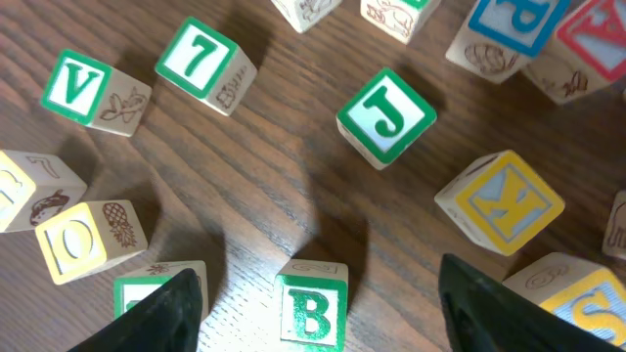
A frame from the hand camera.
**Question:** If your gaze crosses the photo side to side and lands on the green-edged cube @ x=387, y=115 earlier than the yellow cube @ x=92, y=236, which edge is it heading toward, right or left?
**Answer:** left

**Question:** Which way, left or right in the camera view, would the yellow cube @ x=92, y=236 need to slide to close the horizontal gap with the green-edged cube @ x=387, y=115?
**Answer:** right

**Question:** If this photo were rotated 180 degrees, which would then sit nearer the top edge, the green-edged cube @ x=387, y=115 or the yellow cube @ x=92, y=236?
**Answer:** the yellow cube

